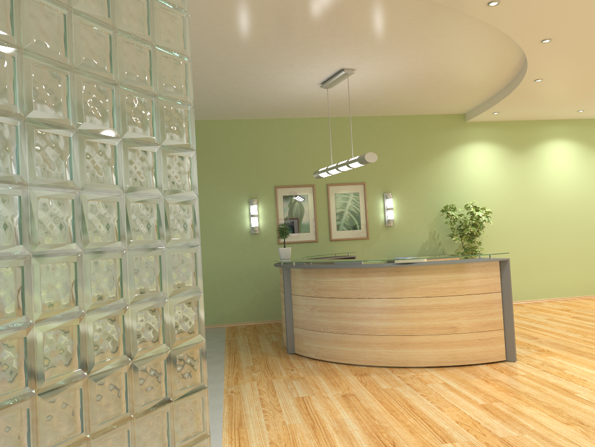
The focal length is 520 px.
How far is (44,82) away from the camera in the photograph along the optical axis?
5.18 feet

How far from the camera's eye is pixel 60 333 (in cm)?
158

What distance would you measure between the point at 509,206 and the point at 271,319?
15.7ft

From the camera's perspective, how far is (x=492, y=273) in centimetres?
538

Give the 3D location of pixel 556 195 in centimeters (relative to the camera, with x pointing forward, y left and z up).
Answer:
(955, -480, 51)

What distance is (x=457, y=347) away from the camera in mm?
5290

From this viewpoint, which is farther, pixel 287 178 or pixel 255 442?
pixel 287 178

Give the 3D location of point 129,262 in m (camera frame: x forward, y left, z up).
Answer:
(1.85, 0.61, -0.14)

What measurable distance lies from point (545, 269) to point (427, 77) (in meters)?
4.66

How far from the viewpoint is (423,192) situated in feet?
30.2

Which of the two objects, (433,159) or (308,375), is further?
(433,159)

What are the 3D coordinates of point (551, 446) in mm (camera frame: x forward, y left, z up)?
(3266, -1611, -1412)

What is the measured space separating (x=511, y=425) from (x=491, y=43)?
4.19m

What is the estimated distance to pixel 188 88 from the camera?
2186mm

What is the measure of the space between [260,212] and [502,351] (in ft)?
15.3

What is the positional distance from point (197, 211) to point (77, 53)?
0.76 metres

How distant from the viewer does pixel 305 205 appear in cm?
892

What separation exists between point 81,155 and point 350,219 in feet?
24.6

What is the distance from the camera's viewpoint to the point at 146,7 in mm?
2017

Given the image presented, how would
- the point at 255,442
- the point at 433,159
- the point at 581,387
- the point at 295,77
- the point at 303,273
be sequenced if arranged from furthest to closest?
the point at 433,159, the point at 295,77, the point at 303,273, the point at 581,387, the point at 255,442

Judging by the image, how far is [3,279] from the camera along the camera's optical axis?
1.41 meters

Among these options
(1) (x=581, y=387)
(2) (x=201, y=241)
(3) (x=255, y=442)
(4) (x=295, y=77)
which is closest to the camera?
(3) (x=255, y=442)

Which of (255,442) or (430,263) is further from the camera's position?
(430,263)
